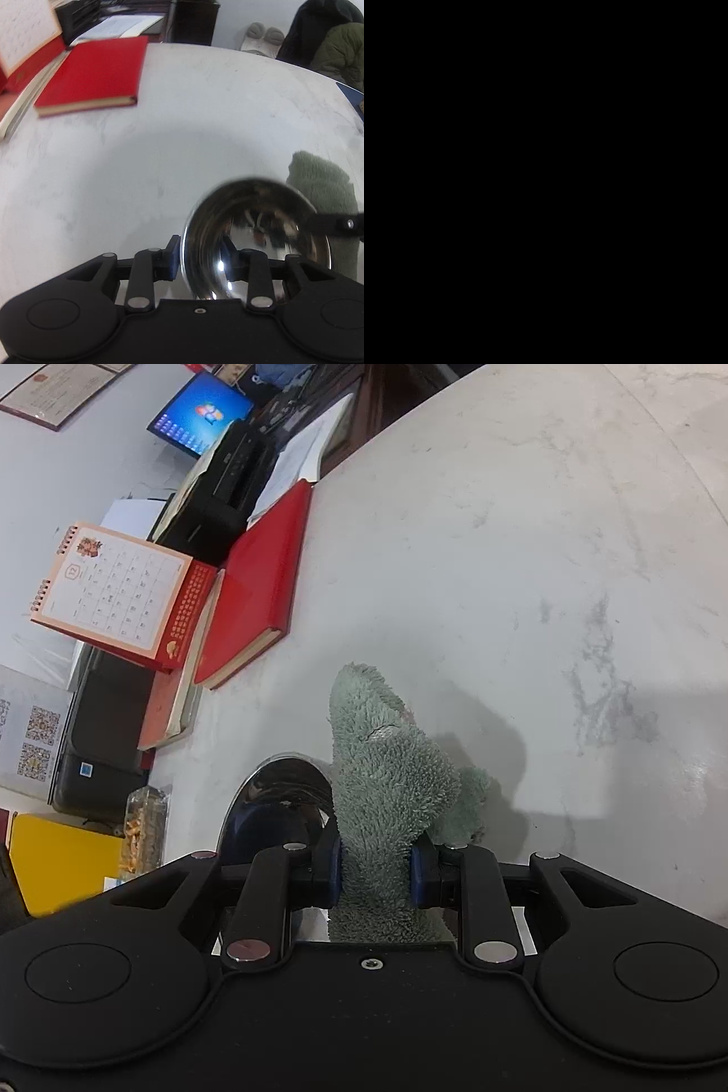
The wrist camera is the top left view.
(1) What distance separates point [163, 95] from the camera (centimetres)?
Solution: ~31.2 cm
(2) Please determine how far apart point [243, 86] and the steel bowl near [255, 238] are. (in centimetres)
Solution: ~29.8 cm
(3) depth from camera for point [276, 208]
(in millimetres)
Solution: ~147 mm
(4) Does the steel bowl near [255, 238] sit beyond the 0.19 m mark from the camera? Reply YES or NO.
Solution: NO
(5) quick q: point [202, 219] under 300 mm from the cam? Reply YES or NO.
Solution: YES
